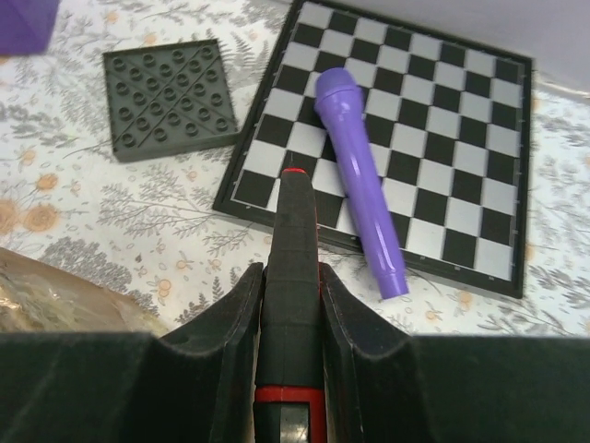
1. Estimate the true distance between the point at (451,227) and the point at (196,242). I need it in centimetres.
Around 25.6 centimetres
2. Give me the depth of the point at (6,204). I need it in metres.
Around 0.354 metres
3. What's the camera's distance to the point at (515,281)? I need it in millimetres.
Around 354 millimetres
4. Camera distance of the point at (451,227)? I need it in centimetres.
Around 36.6 centimetres
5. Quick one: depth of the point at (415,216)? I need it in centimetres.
Around 36.6 centimetres
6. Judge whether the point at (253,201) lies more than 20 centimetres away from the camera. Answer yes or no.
Yes
